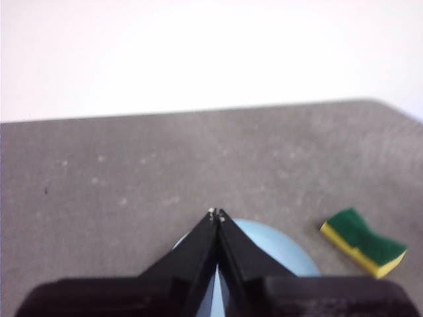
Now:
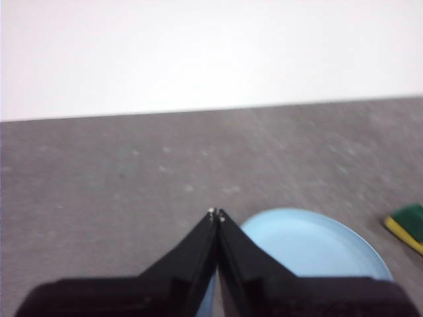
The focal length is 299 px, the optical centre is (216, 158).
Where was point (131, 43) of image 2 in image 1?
[60, 42]
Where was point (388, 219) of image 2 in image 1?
[325, 224]
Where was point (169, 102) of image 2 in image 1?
[107, 106]
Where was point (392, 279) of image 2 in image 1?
hidden
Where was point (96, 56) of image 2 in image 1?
[19, 56]
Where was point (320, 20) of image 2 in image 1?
[261, 25]
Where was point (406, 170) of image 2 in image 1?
[343, 173]
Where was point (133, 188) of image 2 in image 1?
[59, 204]
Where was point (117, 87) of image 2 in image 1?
[46, 90]
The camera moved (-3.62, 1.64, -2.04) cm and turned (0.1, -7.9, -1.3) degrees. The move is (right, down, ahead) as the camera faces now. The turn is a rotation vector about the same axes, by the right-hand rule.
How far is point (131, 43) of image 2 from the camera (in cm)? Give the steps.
Same point in image 1: (60, 42)
Lens distortion: small
Corrected for the turn = (60, 42) rotated by (-0.1, 7.9, 1.3) degrees = (112, 46)
Shift in x = 112 - 131 = -19 px
Pixels from centre = 112 - 216 = -104 px
Depth = (focal length * move right - pixels from centre * move ahead) / shift = (299 * (-3.62) - (-104) * (-2.04)) / (-19) = (-1082.38 - 212.16) / (-19) = -1294.54 / (-19) = 68.1 cm
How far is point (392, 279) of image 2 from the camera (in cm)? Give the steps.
Same point in image 1: hidden, so can't triangulate
Depth by eye: about 40.2 cm
